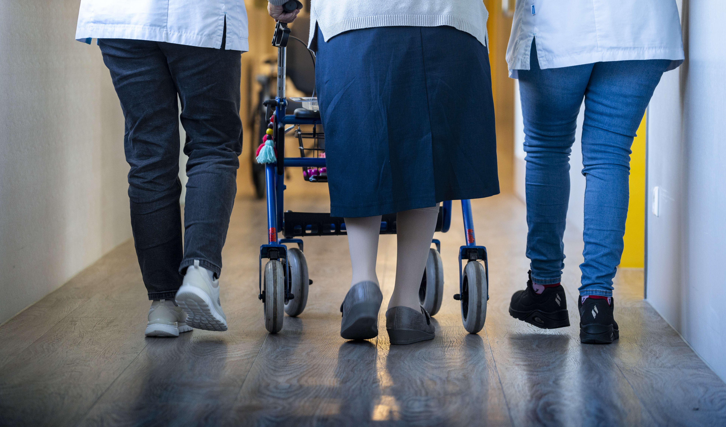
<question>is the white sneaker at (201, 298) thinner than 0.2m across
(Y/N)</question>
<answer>Y.</answer>
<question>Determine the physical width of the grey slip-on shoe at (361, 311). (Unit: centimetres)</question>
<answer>I'd put it at 10cm.</answer>
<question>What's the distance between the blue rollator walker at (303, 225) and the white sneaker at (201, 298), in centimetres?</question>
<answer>Around 56cm.</answer>
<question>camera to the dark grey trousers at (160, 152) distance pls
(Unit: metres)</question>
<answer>Estimated at 2.61m.</answer>
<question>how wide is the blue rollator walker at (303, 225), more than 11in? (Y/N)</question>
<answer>Y.</answer>
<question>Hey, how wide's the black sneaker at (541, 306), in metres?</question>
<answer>Maybe 0.11m.</answer>
